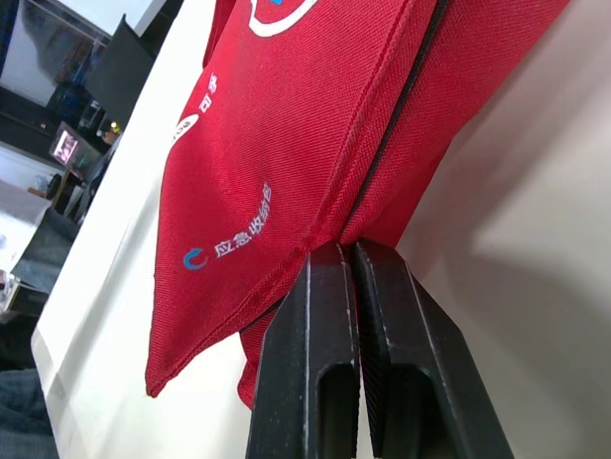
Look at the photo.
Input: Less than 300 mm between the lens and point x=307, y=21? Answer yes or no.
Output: yes
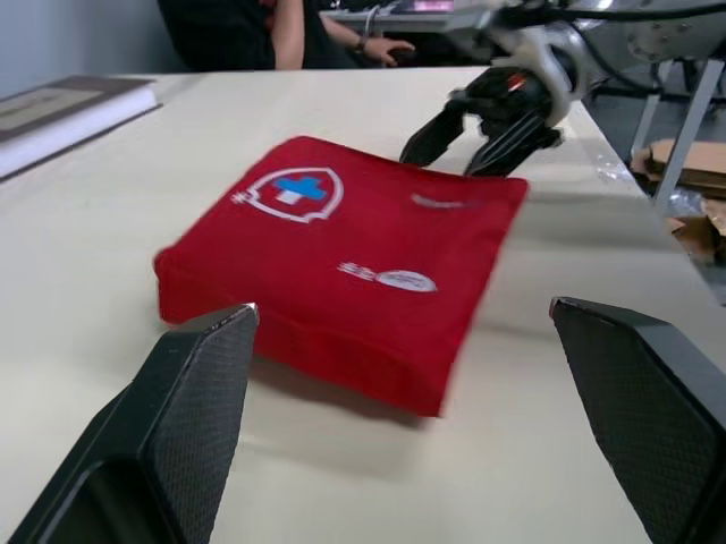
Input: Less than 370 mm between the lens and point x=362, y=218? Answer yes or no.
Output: yes
